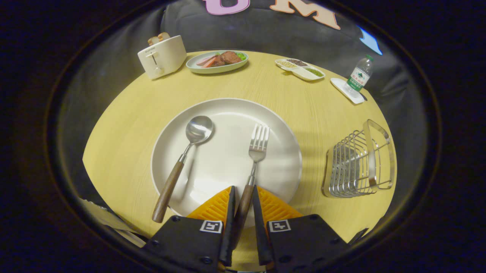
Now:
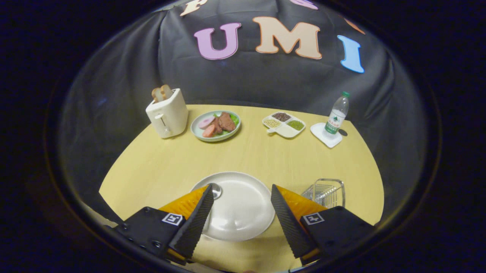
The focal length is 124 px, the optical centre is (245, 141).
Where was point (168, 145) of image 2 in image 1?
[158, 84]
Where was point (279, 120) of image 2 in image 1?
[294, 64]
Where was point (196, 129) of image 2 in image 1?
[193, 65]
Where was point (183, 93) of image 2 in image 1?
[185, 42]
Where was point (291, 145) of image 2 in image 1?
[311, 87]
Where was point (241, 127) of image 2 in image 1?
[249, 63]
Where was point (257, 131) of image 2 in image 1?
[269, 68]
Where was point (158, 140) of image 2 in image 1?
[149, 82]
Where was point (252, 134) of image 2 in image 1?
[262, 70]
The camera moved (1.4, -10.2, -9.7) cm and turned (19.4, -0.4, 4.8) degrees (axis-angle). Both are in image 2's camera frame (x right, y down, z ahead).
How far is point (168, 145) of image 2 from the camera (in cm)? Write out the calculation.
Same point in image 1: (158, 84)
Lens distortion: too large to triangulate
Estimated depth ≈ 45.5 cm
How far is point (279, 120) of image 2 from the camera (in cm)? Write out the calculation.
Same point in image 1: (294, 64)
Lens distortion: too large to triangulate
Estimated depth ≈ 54.0 cm
